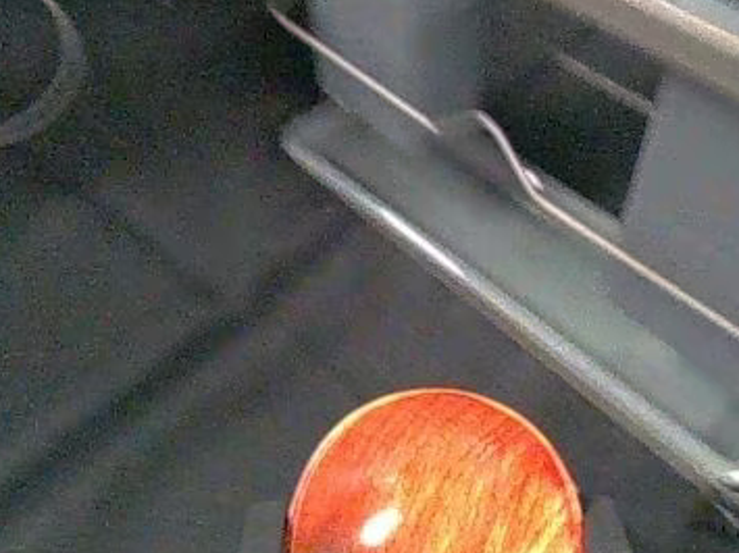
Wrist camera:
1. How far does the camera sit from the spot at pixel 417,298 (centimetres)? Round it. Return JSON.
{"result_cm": 33}
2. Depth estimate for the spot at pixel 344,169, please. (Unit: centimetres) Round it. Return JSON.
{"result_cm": 36}
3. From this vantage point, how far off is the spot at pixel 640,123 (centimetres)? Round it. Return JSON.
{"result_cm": 39}
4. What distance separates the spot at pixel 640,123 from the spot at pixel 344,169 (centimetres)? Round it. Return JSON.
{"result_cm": 15}
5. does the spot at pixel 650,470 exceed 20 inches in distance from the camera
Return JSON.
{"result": false}
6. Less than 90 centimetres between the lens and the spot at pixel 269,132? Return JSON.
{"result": true}
